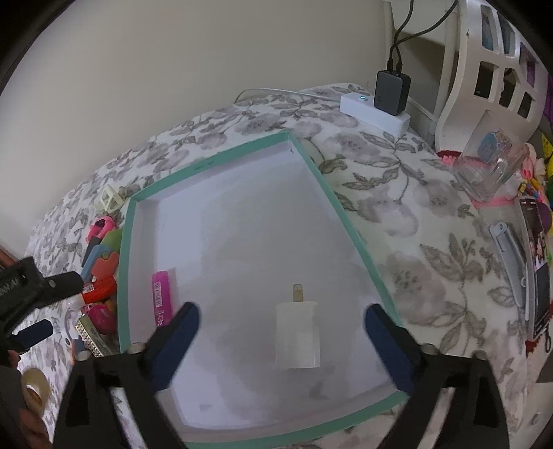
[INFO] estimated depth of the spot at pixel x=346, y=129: 0.28 m
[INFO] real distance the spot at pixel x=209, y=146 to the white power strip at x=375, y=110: 0.27 m
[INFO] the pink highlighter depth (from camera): 0.18 m
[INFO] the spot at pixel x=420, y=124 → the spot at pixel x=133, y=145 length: 0.66 m
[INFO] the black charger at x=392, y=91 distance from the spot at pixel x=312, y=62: 0.24 m
